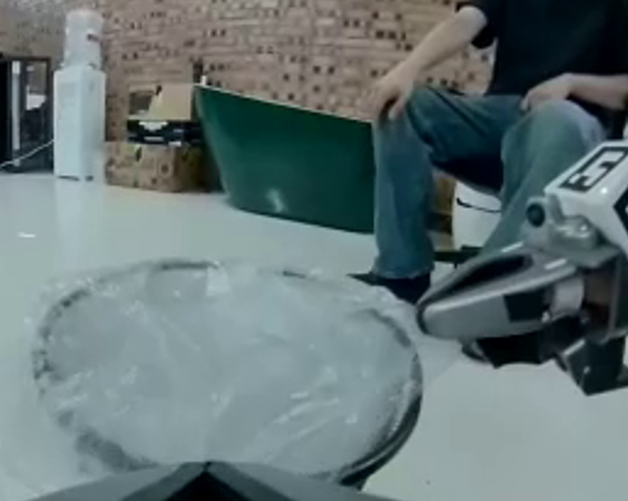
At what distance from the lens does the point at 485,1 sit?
0.947m

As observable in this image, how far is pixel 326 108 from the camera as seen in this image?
7.634 feet

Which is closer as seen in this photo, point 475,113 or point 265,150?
point 475,113

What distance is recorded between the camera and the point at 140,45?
2.434m

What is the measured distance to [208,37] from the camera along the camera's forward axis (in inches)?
92.20

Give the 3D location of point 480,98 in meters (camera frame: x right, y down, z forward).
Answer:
(0.461, -0.409, 0.996)

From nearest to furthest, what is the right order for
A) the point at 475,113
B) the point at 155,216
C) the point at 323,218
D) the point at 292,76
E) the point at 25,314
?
the point at 25,314, the point at 475,113, the point at 155,216, the point at 323,218, the point at 292,76

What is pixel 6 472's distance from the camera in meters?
0.279

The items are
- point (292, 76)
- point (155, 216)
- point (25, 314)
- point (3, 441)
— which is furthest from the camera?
point (292, 76)

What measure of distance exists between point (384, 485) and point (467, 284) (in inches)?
11.93

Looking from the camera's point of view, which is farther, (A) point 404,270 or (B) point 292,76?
(B) point 292,76

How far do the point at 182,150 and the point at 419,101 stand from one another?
1.709 m

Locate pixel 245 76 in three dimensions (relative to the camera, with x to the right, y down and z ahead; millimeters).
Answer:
(-411, -1171, 2367)

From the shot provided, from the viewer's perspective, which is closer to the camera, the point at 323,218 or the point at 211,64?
the point at 323,218

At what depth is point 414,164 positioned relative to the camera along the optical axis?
92.9 centimetres

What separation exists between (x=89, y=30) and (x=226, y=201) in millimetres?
1678

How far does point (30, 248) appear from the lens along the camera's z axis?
0.968 meters

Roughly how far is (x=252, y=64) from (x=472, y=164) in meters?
1.855

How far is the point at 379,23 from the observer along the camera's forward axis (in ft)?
7.075

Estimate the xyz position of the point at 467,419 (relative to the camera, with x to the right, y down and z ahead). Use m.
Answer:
(0.264, 0.267, 0.579)

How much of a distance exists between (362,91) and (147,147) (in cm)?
138.5

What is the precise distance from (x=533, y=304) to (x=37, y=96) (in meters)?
3.561

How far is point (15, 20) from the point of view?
2.560 meters
